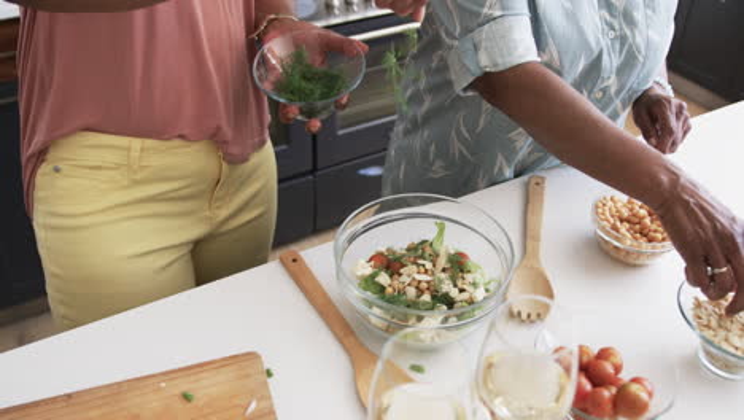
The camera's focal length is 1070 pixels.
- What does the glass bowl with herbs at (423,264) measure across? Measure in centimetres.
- That'd be about 25.5 centimetres.
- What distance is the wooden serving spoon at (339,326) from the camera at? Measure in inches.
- Looks like 58.4 inches.
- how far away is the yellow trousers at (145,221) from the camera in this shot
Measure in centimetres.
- The yellow trousers at (145,221) sits about 164.5 centimetres away.
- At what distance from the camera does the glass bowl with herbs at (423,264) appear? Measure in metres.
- It's 1.512 metres away.
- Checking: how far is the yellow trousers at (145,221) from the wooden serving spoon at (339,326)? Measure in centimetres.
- Approximately 37.3 centimetres.
